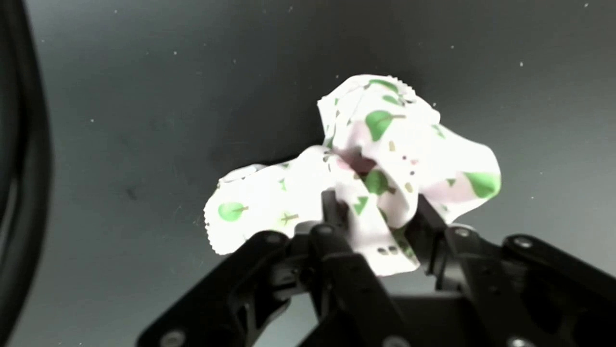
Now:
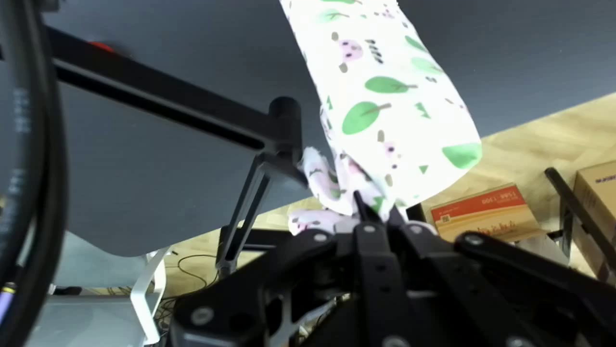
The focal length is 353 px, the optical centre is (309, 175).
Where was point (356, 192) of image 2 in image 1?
moved
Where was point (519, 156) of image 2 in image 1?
hidden
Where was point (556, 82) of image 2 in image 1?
hidden
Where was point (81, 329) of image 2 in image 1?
out of view
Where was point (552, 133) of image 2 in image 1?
hidden
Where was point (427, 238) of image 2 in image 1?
on the gripper
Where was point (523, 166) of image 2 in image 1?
hidden
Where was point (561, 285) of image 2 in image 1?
on the gripper
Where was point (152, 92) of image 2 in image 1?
out of view
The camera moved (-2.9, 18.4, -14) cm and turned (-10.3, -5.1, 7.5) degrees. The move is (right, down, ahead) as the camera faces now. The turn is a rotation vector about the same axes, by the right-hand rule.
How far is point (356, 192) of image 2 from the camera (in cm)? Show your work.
Same point in image 1: it moved, so can't triangulate
Estimated depth ≈ 15.9 cm
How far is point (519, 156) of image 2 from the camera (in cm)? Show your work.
Same point in image 1: hidden, so can't triangulate
Estimated depth ≈ 163.8 cm
